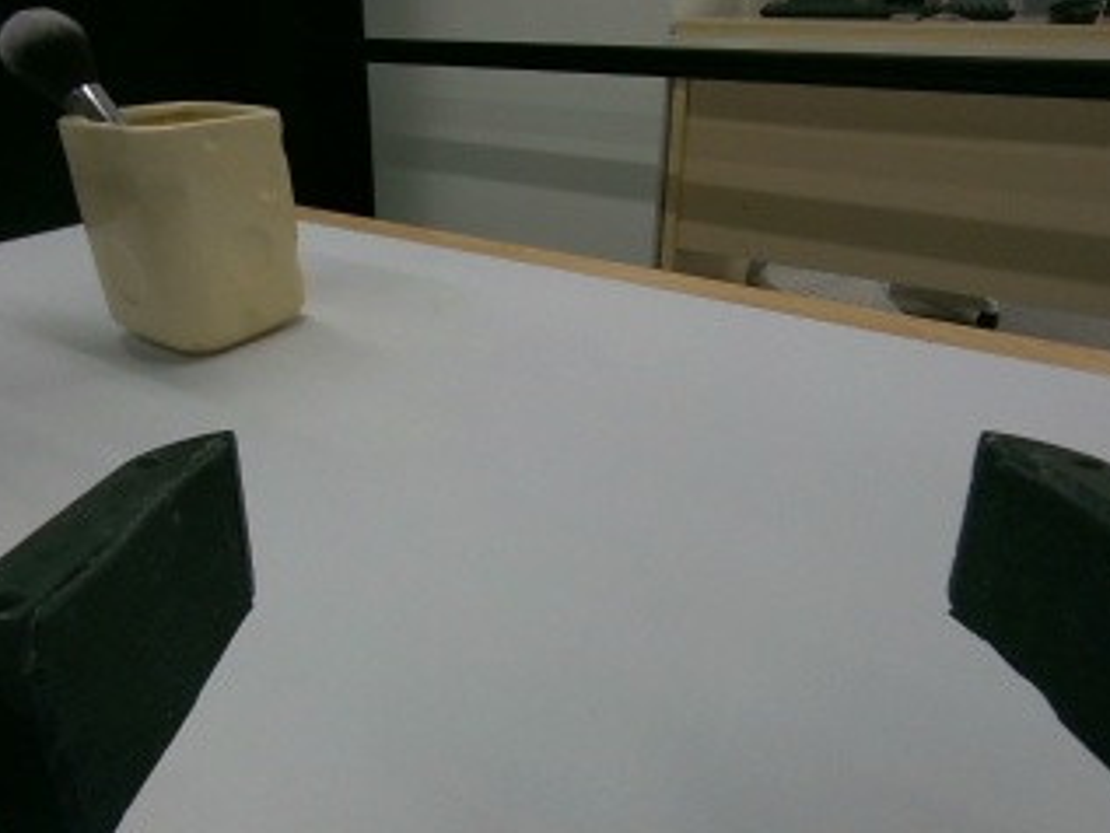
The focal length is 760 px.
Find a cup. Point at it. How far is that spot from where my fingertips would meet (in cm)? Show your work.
Where the fingertips would meet: at (591, 456), depth ≈ 11.2 cm
Cup: at (190, 218), depth ≈ 34.6 cm
Forward = object depth - fingertip depth = 34.6 - 11.2 = 23.4 cm
Right of the fingertips ≈ -16.4 cm
Down from the fingertips ≈ -9.5 cm
Total distance = √(forward² + right² + down²) = √(23.4² + (-16.4)² + (-9.5)²) = 30.1 cm
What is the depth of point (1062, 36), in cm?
105.4
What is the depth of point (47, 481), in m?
0.28
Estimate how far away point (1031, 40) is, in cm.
107.9
